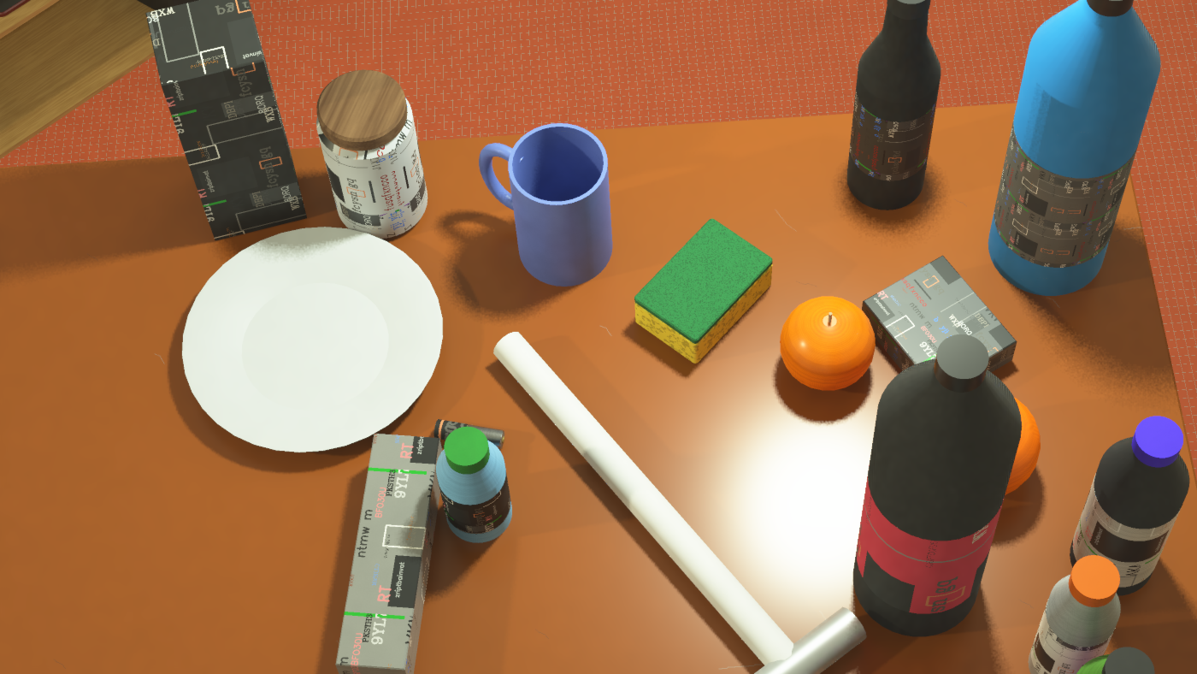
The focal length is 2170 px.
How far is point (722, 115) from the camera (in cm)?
288.9
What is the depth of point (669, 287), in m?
1.608
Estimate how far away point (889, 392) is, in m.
1.322
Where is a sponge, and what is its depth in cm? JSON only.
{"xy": [703, 290], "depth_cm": 160.6}
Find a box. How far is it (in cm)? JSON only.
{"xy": [226, 115], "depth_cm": 156.3}
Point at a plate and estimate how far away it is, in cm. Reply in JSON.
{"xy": [312, 339], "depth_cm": 163.5}
